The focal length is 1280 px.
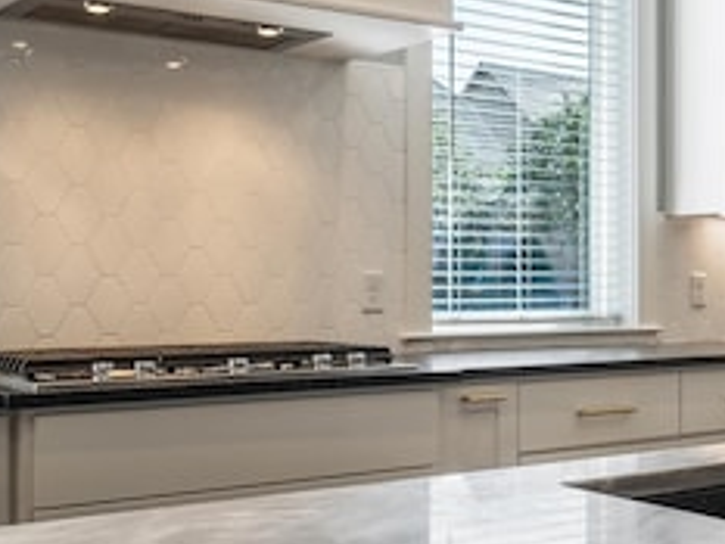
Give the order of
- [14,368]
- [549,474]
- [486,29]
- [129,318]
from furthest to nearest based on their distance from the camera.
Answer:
[486,29]
[129,318]
[14,368]
[549,474]

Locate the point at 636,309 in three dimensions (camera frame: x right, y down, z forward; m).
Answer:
(0.86, 0.12, 3.95)

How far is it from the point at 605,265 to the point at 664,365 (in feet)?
2.73

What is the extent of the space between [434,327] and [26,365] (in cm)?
134

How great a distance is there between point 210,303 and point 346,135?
59 cm

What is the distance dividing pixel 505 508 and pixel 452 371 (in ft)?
5.39

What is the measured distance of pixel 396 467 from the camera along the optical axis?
271 centimetres

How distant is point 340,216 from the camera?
11.1 ft

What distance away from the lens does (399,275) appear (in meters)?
3.46

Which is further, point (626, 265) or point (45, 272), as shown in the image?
point (626, 265)

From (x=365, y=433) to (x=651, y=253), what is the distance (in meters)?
1.63

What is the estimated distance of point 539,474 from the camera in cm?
133

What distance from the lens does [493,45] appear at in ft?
12.3

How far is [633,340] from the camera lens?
3926mm

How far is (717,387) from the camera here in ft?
10.8

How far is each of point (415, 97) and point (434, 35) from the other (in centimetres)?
51

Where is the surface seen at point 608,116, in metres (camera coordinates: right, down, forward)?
(0.78, -0.49, 3.98)

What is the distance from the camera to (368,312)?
11.2 feet

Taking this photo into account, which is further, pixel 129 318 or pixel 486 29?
pixel 486 29

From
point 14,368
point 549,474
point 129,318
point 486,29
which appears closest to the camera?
point 549,474

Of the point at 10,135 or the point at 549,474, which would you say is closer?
the point at 549,474

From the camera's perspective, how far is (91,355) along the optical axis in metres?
2.59

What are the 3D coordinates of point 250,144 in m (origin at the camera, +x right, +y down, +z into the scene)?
(-0.27, -0.32, 3.24)
